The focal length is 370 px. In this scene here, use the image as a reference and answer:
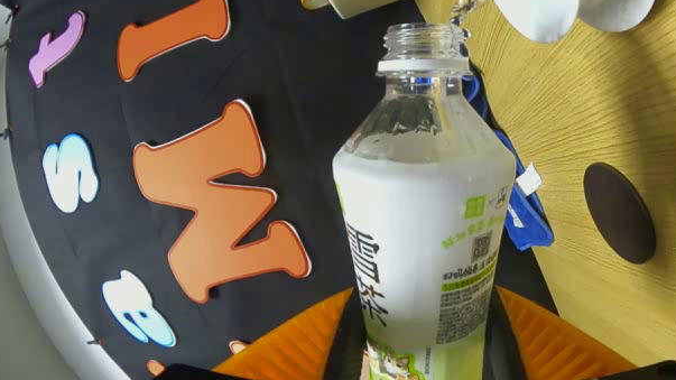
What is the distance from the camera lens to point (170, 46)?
630 millimetres

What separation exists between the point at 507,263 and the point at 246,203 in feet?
1.496

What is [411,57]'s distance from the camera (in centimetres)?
8.8

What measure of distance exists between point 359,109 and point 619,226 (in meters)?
0.462

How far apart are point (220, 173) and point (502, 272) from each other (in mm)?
523

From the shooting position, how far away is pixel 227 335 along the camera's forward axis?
2.142 ft

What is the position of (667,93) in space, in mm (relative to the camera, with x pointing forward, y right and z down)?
(102, 143, -45)

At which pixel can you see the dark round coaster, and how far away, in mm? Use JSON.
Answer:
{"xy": [619, 211], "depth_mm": 199}

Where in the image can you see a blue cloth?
(528,219)

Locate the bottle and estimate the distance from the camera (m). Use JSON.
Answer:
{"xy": [423, 240], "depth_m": 0.087}

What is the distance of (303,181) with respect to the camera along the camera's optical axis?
595 mm

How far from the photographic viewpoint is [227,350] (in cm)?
66.2

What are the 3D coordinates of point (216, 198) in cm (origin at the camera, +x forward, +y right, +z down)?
(61.5, -21.7, 2.3)

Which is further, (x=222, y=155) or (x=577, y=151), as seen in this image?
(x=222, y=155)

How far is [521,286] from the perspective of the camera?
0.542m

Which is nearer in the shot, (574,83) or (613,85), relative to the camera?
(613,85)

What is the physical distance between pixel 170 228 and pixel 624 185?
2.301 feet

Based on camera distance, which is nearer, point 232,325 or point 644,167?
point 644,167

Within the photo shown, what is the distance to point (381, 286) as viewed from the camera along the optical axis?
0.101 m

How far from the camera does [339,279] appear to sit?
587 millimetres
